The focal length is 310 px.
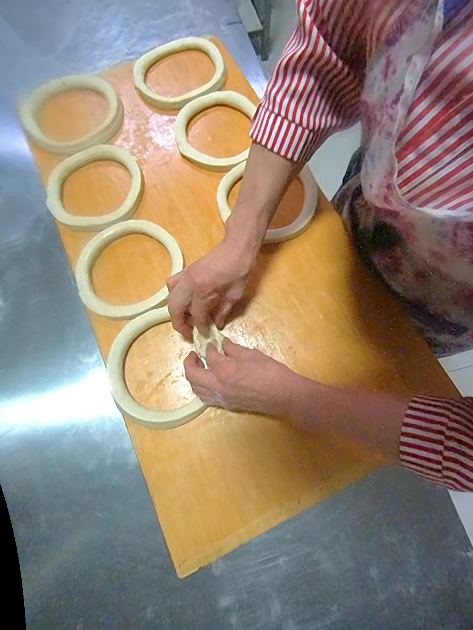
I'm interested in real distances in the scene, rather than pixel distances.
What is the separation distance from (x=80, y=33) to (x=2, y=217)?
0.427 meters

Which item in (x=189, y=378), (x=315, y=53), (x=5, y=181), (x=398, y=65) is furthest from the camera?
(x=5, y=181)

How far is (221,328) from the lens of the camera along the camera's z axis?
1.409ft

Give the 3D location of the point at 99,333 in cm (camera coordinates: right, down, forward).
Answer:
(-19.3, 2.6, 43.4)

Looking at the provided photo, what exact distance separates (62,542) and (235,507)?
210mm

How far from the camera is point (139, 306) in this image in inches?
16.86

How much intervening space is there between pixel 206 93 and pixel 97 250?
338 mm

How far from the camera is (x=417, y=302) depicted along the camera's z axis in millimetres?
381

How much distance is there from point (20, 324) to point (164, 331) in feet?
0.701

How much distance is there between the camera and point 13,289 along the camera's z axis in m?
0.461

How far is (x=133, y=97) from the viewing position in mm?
559

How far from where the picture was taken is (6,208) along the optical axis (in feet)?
1.623

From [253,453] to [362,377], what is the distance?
0.171m

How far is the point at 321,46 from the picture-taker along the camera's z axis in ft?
0.885

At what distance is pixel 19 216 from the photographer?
0.494m

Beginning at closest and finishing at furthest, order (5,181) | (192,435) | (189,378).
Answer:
1. (189,378)
2. (192,435)
3. (5,181)

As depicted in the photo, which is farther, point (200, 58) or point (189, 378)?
point (200, 58)

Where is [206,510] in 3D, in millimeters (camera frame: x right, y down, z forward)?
(-36, 235, 369)

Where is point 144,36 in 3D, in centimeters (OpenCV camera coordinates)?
(-18.5, -55.8, 61.2)

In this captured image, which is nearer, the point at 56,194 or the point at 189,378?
the point at 189,378

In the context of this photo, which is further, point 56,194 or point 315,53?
point 56,194

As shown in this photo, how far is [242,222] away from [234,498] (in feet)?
1.088

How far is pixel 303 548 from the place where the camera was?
0.359 metres
